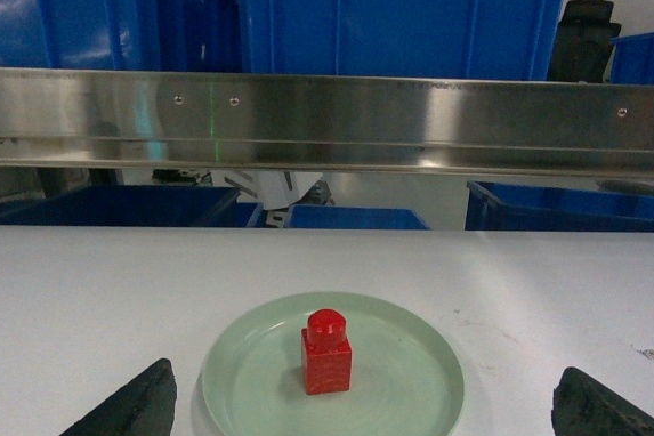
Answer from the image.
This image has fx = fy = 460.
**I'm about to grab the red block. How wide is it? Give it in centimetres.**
3.3 cm

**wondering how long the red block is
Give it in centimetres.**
6.0 cm

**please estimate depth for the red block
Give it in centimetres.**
30.4 cm

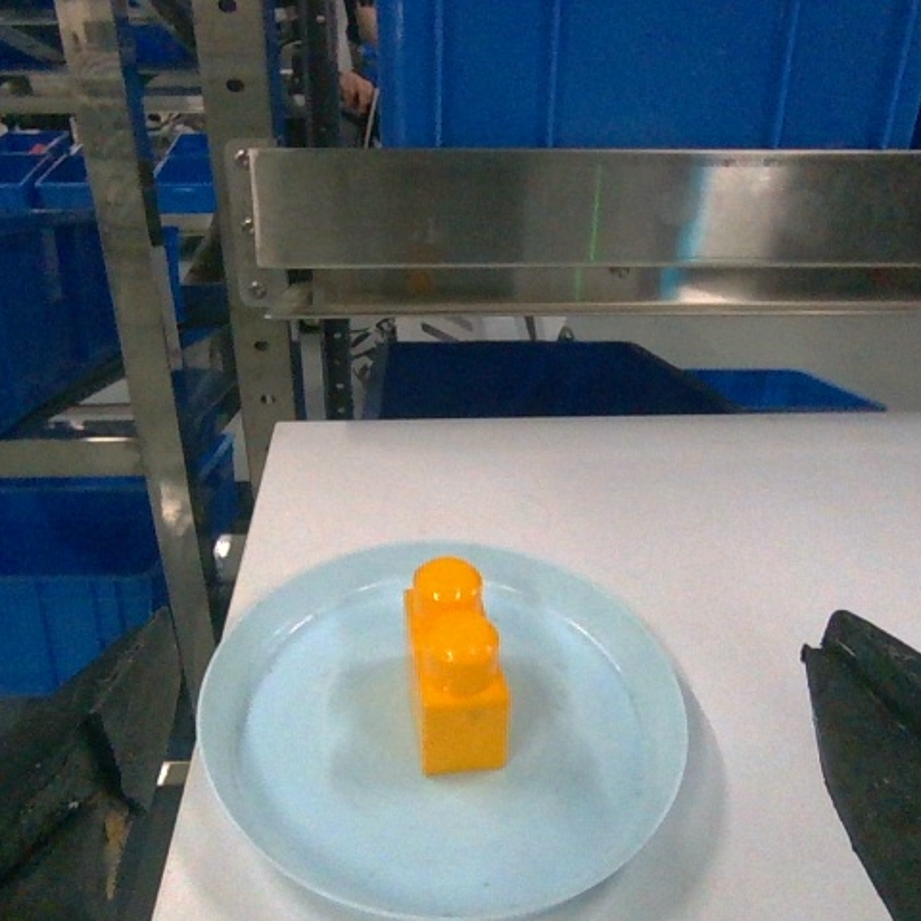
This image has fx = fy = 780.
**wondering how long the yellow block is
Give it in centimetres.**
7.7 cm

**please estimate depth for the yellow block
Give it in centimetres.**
25.4 cm

